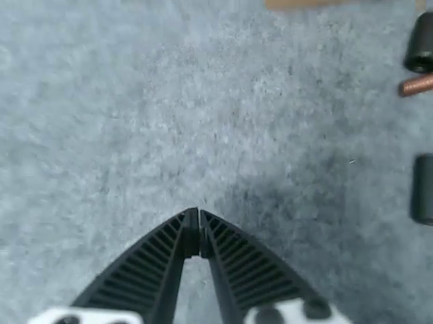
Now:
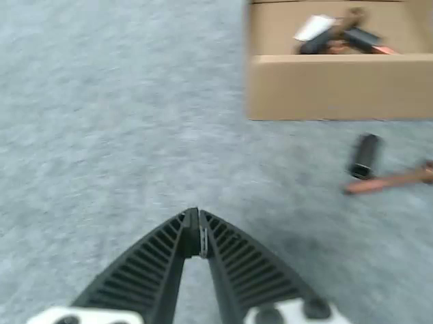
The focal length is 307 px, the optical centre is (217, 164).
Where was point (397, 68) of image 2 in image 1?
out of view
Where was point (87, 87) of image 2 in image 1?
out of view
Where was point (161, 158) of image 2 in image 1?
[160, 74]
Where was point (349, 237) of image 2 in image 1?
[406, 151]
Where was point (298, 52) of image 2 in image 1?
out of view
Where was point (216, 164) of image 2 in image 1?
[230, 74]
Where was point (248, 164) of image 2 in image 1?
[270, 70]
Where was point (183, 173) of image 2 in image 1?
[189, 90]
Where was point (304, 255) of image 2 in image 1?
[347, 178]
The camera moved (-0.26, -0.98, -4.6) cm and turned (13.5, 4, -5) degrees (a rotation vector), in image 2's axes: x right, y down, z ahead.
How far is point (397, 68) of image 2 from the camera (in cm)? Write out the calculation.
Same point in image 1: out of view, so can't triangulate
Depth by eye ≈ 22.4 cm
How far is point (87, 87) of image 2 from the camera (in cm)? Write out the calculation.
Same point in image 1: out of view, so can't triangulate
Depth by eye ≈ 30.2 cm
